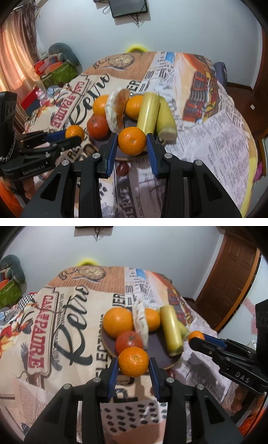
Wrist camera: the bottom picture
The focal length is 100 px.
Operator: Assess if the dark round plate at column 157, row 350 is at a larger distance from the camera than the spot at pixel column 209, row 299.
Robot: nope
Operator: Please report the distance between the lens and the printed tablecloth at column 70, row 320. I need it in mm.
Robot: About 208 mm from the camera.
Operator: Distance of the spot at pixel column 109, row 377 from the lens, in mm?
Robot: Its depth is about 82 mm.
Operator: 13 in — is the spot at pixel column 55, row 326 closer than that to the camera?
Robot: yep
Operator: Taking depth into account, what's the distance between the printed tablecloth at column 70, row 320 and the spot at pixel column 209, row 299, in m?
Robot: Just about 2.231 m.
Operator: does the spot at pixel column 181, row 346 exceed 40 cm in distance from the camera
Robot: nope
